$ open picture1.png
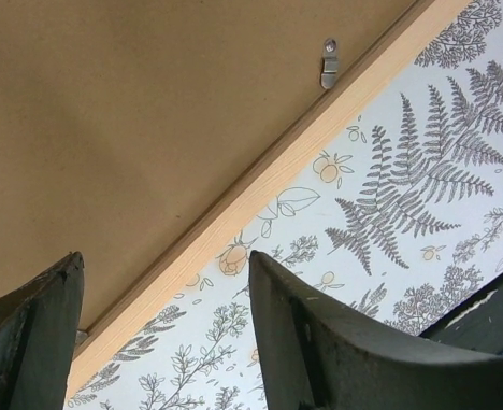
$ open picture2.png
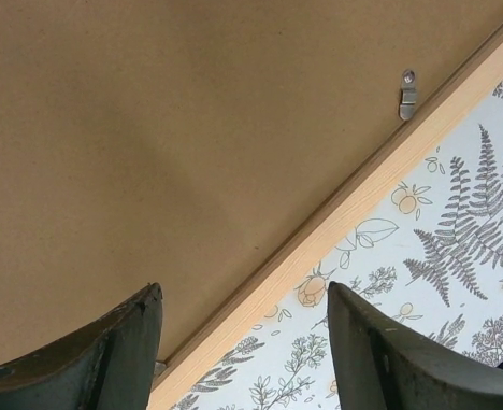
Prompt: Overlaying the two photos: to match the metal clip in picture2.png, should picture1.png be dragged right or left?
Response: right

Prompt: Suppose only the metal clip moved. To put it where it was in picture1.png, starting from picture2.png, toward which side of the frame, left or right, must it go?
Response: left

